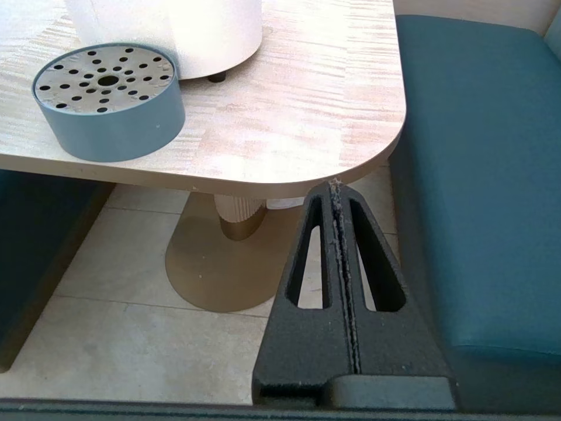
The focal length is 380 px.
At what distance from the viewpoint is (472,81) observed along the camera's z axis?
101.0 centimetres

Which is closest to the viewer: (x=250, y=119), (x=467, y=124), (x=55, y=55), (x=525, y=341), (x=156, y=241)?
(x=250, y=119)

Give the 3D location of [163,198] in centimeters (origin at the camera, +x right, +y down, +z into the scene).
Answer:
(-39.9, -4.1, 130.2)

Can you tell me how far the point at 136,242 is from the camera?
3.872ft

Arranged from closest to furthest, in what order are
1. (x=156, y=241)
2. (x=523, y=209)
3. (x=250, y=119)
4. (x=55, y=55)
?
(x=250, y=119) → (x=55, y=55) → (x=523, y=209) → (x=156, y=241)

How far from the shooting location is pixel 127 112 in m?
0.315

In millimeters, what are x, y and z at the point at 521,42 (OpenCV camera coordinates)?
(771, -538, 1167)

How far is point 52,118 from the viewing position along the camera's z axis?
1.037 ft

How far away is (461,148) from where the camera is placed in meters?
0.829

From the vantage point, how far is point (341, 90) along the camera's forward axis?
423mm

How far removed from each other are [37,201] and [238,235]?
52.2cm

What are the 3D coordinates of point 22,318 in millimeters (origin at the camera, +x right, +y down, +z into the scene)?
(-631, 264, 942)

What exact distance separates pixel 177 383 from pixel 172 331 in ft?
0.441

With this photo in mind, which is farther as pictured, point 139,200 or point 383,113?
point 139,200

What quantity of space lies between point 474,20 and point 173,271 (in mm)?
1312

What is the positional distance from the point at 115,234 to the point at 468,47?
124.5cm

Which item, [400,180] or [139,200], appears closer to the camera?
[400,180]

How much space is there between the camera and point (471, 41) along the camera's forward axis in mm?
1167

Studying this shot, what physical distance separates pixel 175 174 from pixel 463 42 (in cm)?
118.2

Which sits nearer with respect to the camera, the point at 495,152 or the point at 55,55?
the point at 55,55

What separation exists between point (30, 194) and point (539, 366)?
107.8cm

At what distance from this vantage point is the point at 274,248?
1159mm

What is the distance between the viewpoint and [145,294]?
1.066 meters
